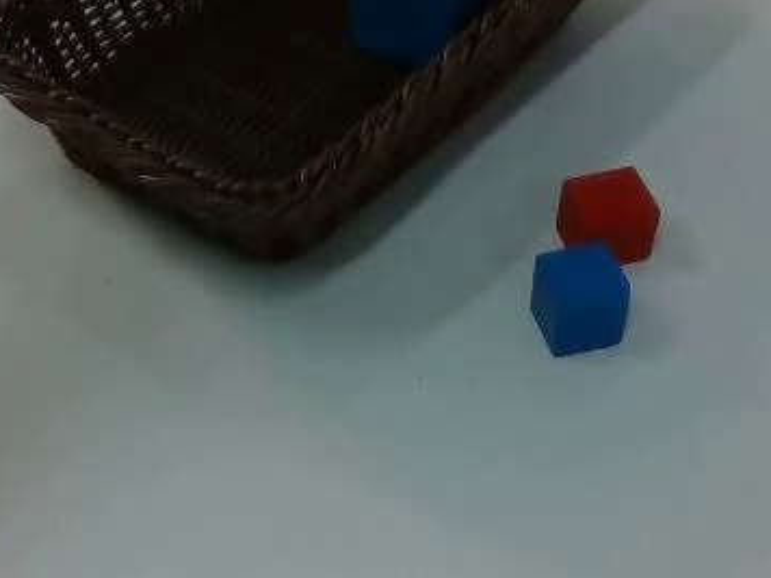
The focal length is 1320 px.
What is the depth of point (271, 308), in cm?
53.5
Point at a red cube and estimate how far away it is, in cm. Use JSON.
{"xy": [609, 208], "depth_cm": 52.7}
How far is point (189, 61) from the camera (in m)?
0.634
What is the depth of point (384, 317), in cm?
52.9
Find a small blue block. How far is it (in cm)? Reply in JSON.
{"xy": [581, 297], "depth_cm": 49.4}
